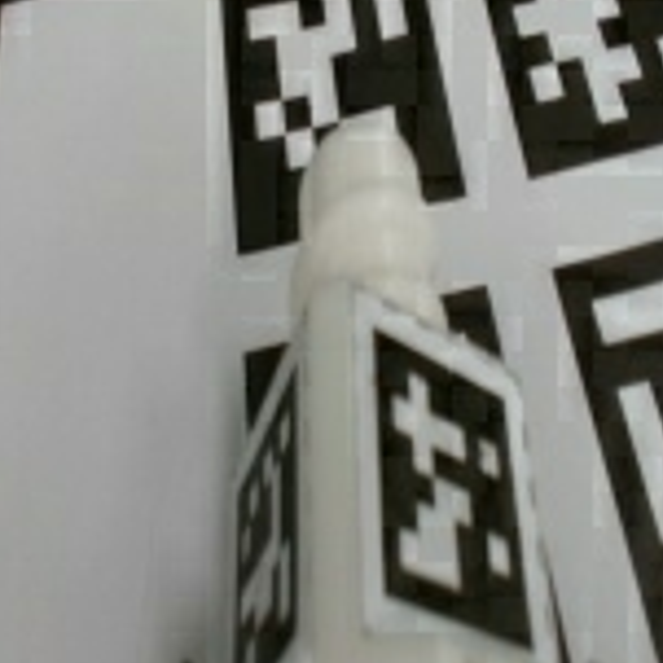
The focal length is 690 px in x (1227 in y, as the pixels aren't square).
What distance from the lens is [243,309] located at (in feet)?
0.442

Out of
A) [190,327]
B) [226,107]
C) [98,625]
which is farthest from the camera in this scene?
[226,107]

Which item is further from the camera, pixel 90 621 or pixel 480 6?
pixel 480 6

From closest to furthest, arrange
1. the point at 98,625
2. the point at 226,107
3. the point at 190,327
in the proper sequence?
the point at 98,625 < the point at 190,327 < the point at 226,107

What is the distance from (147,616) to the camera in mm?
114

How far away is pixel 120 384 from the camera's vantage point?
13.0 cm

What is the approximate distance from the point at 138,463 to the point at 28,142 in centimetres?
5.6

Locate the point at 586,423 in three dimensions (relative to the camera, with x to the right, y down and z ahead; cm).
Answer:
(4.5, 0.9, 12.2)

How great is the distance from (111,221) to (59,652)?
0.052 meters

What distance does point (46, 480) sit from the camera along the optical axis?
0.406 ft

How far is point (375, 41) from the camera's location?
15.9 cm

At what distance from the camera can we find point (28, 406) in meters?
0.130

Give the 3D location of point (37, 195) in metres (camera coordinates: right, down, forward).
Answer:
(-0.061, -0.016, 0.148)

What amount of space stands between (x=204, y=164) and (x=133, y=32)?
0.031 metres

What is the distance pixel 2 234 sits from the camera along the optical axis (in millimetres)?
145

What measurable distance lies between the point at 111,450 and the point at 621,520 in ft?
0.292

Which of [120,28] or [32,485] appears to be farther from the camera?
[120,28]

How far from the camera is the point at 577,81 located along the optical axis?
152 mm

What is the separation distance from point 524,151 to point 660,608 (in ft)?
0.196

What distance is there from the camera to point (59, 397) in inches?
5.12

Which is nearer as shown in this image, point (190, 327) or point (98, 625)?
point (98, 625)

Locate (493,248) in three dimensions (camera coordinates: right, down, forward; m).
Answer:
(0.032, -0.009, 0.137)
